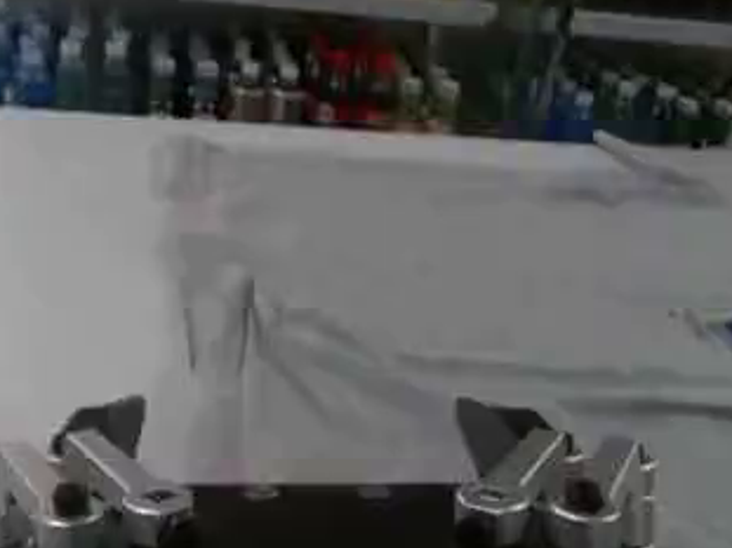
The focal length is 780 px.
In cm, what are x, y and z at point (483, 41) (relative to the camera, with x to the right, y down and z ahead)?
(20.5, -41.6, 140.1)

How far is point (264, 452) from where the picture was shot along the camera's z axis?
29.1 centimetres

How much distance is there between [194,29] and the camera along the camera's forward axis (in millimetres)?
1391

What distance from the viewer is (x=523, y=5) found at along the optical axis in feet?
4.188

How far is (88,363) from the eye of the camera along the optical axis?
309 mm

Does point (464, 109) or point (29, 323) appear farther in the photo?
point (464, 109)

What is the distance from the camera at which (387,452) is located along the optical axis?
304mm

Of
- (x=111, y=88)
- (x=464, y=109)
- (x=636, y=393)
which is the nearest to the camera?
(x=636, y=393)

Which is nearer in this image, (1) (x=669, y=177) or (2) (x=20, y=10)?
(1) (x=669, y=177)

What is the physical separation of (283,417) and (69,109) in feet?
3.523

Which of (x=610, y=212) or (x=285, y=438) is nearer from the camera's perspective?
(x=285, y=438)

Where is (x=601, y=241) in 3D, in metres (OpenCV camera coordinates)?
(0.139, -0.021, 0.491)

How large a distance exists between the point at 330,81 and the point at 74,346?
1.074 meters

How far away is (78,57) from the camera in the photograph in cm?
117.2

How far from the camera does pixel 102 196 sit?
424mm

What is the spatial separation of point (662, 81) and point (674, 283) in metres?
1.282

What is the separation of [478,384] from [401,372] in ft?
0.111

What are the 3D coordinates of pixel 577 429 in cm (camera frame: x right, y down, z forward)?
(8.5, 6.3, 33.8)

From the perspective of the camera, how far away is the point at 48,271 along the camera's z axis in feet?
1.165

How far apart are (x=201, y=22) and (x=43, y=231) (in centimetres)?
113.3

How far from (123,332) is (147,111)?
102.7cm

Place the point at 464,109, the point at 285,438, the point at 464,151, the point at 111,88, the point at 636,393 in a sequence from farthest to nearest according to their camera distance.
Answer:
the point at 464,109 > the point at 111,88 > the point at 464,151 > the point at 636,393 > the point at 285,438

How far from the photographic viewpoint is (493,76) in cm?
137.5
